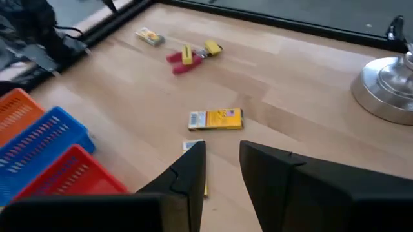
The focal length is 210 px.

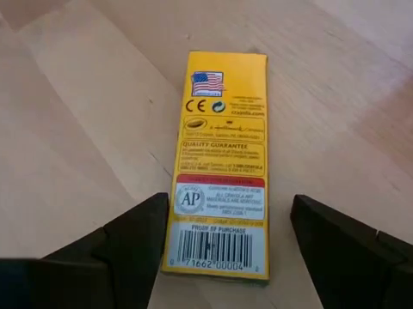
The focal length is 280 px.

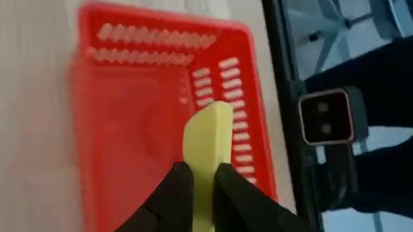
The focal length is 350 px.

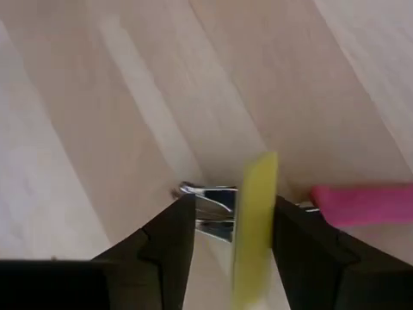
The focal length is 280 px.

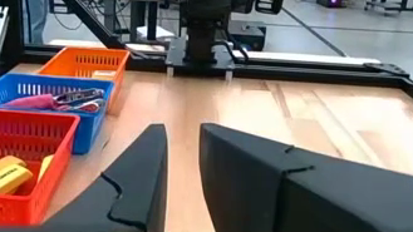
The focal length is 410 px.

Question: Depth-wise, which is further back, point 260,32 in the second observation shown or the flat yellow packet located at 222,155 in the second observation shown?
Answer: point 260,32 in the second observation shown

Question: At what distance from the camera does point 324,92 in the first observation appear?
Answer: around 392 mm

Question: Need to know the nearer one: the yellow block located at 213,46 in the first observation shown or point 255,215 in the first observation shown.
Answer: point 255,215 in the first observation shown

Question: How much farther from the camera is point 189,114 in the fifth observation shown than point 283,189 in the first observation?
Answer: 533 mm

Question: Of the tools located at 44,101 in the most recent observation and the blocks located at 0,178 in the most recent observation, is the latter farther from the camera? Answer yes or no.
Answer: no

